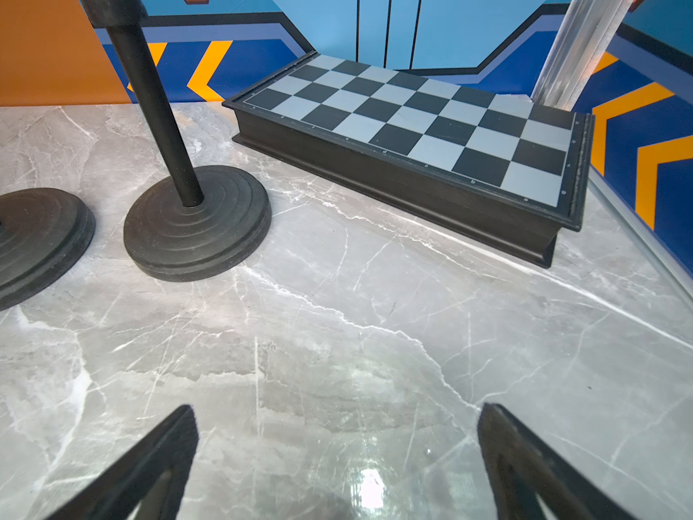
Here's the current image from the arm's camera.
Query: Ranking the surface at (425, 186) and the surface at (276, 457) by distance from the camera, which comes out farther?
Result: surface at (425, 186)
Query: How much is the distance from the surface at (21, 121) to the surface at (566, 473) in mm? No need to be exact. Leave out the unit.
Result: 566
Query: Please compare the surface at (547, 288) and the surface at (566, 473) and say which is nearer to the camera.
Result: surface at (566, 473)
